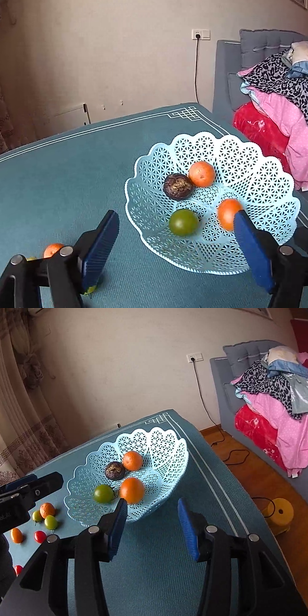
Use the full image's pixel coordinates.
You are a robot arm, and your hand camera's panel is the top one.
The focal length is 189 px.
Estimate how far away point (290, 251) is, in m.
0.071
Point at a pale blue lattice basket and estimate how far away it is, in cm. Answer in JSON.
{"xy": [256, 160], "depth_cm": 27.5}
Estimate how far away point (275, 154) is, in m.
1.210
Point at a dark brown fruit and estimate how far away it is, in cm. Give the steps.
Pixel: (178, 186)
Edges: (169, 174), (185, 198)
Size in the image = √((185 − 169)² + (198 − 174)²) = 29 px
Real size ≈ 4.1 cm
Distance from the camera = focal length × real size ÷ size in the image = 189 × 4.1 ÷ 29 = 26.7 cm
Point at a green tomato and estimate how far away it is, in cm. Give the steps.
Pixel: (184, 222)
Edges: (168, 223), (199, 223)
Size in the image = 199 − 168 = 31 px
Real size ≈ 3.8 cm
Distance from the camera = focal length × real size ÷ size in the image = 189 × 3.8 ÷ 31 = 23.2 cm
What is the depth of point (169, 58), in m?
1.300
